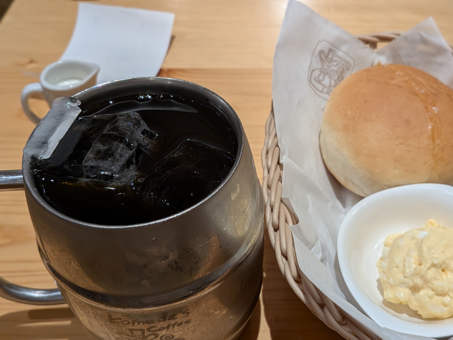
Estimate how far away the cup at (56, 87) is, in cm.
35.6
